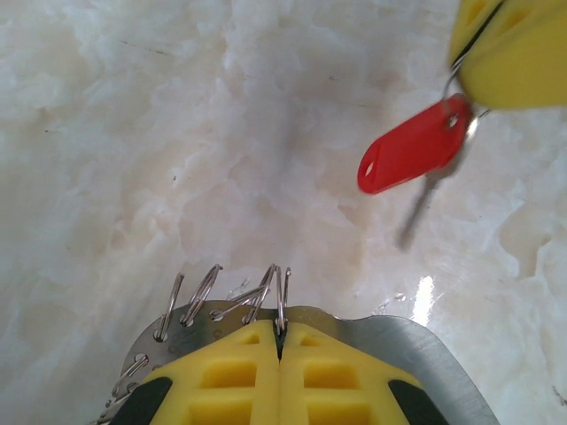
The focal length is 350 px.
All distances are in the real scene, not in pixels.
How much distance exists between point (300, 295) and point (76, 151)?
5.79 inches

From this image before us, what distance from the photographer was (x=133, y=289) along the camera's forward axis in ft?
0.56

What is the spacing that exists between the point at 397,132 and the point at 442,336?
4.58 inches

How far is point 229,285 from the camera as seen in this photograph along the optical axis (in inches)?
6.85

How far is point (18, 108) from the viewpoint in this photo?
0.661 feet

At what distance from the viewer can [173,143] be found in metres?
0.20

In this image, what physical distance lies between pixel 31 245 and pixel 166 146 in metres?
0.09

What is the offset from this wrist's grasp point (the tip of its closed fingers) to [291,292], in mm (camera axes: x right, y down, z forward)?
(6, 5, 82)

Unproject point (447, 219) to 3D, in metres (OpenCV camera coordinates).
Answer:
(0.097, 0.002, 0.198)

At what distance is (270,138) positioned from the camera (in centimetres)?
20.8

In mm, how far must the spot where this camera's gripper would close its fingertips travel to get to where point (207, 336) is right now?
22

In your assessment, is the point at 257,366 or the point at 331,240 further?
the point at 331,240

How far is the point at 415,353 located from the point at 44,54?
0.26m

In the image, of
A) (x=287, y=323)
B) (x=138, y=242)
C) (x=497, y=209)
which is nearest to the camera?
(x=287, y=323)

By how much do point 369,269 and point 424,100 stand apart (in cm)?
12.5

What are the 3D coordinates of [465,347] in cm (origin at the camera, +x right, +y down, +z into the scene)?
(9.4, 6.6, 17.2)

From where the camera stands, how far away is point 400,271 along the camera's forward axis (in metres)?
0.18

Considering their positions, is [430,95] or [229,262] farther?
[430,95]

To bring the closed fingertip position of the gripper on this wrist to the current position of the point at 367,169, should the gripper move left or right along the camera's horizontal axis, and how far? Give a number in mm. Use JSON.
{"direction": "right", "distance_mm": 31}

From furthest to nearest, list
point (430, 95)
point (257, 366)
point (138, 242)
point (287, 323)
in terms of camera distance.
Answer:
point (430, 95) > point (138, 242) > point (287, 323) > point (257, 366)

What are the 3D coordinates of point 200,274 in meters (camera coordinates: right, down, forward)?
(-0.039, 0.029, 0.175)

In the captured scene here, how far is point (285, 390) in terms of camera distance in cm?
6.0

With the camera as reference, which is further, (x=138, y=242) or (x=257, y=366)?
(x=138, y=242)

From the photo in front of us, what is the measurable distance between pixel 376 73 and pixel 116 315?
8.49 inches

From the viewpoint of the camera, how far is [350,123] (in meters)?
0.22

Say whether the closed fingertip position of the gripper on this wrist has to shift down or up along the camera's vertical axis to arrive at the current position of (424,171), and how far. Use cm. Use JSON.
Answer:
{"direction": "up", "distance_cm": 4.7}

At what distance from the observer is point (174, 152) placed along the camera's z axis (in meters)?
0.20
